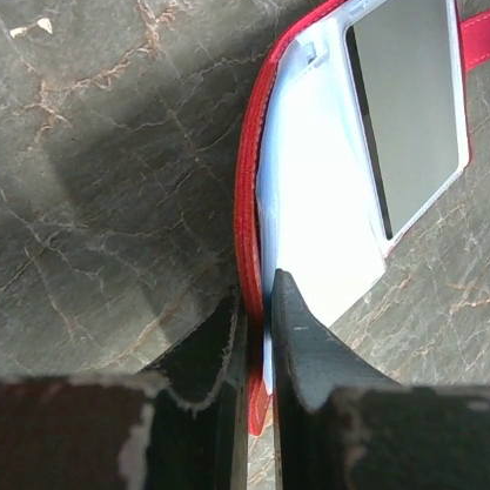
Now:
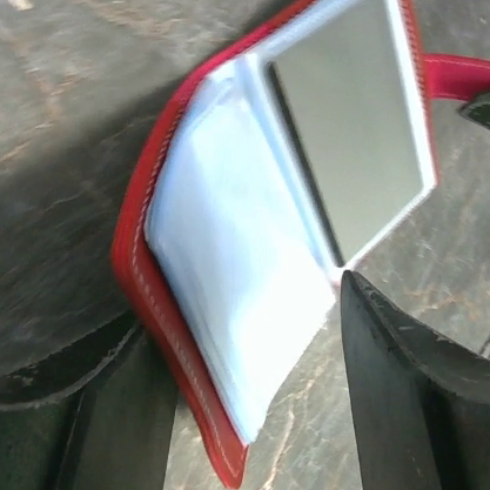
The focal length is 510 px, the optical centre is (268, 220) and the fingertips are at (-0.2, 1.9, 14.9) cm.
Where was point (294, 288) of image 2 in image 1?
[350, 247]
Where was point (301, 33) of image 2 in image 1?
[375, 1]
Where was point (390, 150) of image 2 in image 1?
[435, 122]
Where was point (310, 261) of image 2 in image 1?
[365, 227]
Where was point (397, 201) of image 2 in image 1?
[439, 175]
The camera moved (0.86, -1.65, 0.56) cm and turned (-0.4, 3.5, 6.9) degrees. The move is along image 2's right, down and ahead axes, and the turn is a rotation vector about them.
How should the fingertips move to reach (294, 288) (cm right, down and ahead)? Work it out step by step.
Same point in image 1: (350, 247)
Lens distortion: small
Without the rotation = (350, 247) rotated by (0.4, -3.5, -6.9) degrees = (321, 235)
Disparity in y = 235 − 288 = -53 px
Pixels from centre = 235 − 220 = 15 px
Depth = (focal length × move down − pixels from centre × move ahead) / disparity = (510 × (-1.65) − 15 × 0.56) / (-53) = (-841.5 − 8.4) / (-53) = -849.9 / (-53) = 16.0 cm
Right of the camera = (x − centre x) × depth / focal length = (294 − 268) × 16.0 / 510 = 0.8 cm
Down from the camera = (y − centre y) × depth / focal length = (288 − 220) × 16.0 / 510 = 2.1 cm
From the fingertips = (right, down, depth) − fingertips = (0.8, 2.1, 16.0) − (-0.2, 1.9, 14.9) = (1.0, 0.2, 1.1) cm
Between the fingers? maybe
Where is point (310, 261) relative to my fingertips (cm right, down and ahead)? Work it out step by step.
Same point in image 1: (365, 227)
Lens distortion: small
Without the rotation = (365, 227) rotated by (0.4, -3.5, -6.9) degrees = (333, 214)
Disparity in y = 214 − 261 = -47 px
Pixels from centre = 214 − 220 = -6 px
Depth = (focal length × move down − pixels from centre × move ahead) / disparity = (510 × (-1.65) − (-6) × 0.56) / (-47) = (-841.5 − (-3.36)) / (-47) = -838.14 / (-47) = 17.8 cm
Right of the camera = (x − centre x) × depth / focal length = (310 − 268) × 17.8 / 510 = 1.5 cm
Down from the camera = (y − centre y) × depth / focal length = (261 − 220) × 17.8 / 510 = 1.4 cm
From the fingertips = (right, down, depth) − fingertips = (1.5, 1.4, 17.8) − (-0.2, 1.9, 14.9) = (1.7, -0.5, 2.9) cm
Between the fingers? no
